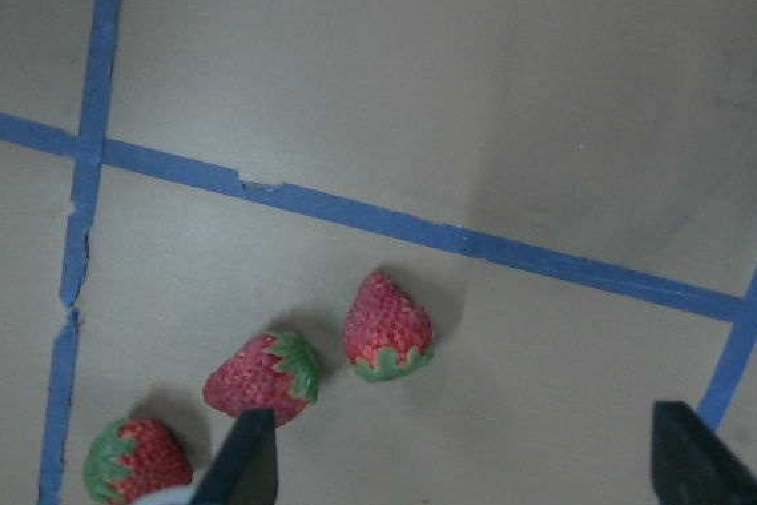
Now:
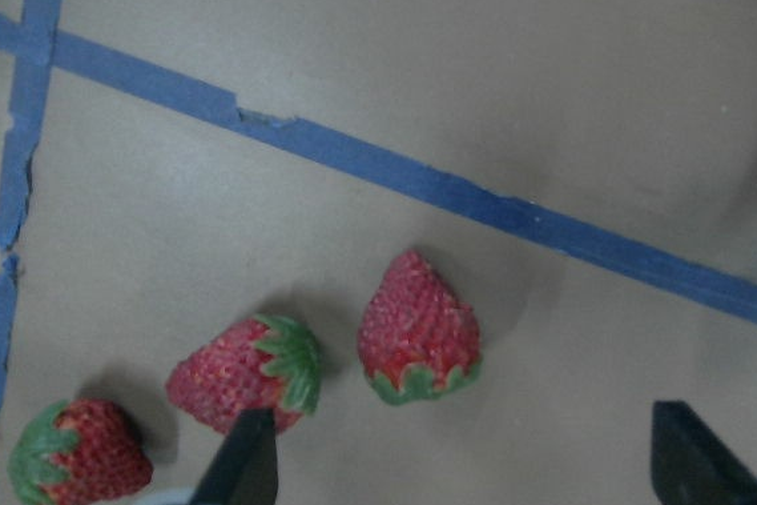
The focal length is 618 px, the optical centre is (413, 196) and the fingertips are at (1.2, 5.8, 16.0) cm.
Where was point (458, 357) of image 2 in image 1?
[414, 341]
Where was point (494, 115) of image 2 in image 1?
[424, 167]
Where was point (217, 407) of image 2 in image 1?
[244, 399]
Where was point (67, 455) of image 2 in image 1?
[129, 457]
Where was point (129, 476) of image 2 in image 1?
[176, 474]
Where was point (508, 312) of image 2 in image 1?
[452, 309]
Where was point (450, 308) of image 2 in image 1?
[406, 307]
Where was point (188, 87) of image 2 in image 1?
[203, 169]
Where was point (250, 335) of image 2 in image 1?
[263, 344]
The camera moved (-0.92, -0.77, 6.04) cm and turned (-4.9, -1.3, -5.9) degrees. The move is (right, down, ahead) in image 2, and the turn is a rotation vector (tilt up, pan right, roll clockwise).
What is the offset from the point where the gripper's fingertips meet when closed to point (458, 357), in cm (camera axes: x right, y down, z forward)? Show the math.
In image 1: (414, 341)
Lens distortion: small
With the camera's turn undone = (414, 341) rotated by (4.9, 1.3, 5.9) degrees = (416, 286)
Shift in y = 286 - 357 = -71 px
Pixels from centre = 286 - 196 = 90 px
Depth = (focal length × move down - pixels from centre × move ahead) / shift = (618 × (-0.77) - 90 × 6.04) / (-71) = (-475.86 - 543.6) / (-71) = -1019.46 / (-71) = 14.4 cm
Right of the camera = (x - centre x) × depth / focal length = (458 - 413) × 14.4 / 618 = 1.0 cm
Down from the camera = (y - centre y) × depth / focal length = (357 - 196) × 14.4 / 618 = 3.8 cm
From the fingertips = (right, down, depth) - fingertips = (1.0, 3.8, 14.4) - (1.2, 5.8, 16.0) = (-0.2, -2.0, -1.6) cm
Between the fingers? no
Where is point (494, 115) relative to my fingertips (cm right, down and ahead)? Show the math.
In image 1: (424, 167)
Lens distortion: small
With the camera's turn undone = (424, 167) rotated by (4.9, 1.3, 5.9) degrees = (444, 116)
Shift in x = 444 - 494 = -50 px
Pixels from centre = 444 - 413 = 31 px
Depth = (focal length × move right - pixels from centre × move ahead) / shift = (618 × (-0.92) - 31 × 6.04) / (-50) = (-568.56 - 187.24) / (-50) = -755.8 / (-50) = 15.1 cm
Right of the camera = (x - centre x) × depth / focal length = (494 - 413) × 15.1 / 618 = 2.0 cm
Down from the camera = (y - centre y) × depth / focal length = (115 - 196) × 15.1 / 618 = -2.0 cm
From the fingertips = (right, down, depth) - fingertips = (2.0, -2.0, 15.1) - (1.2, 5.8, 16.0) = (0.8, -7.8, -0.9) cm
Between the fingers? no
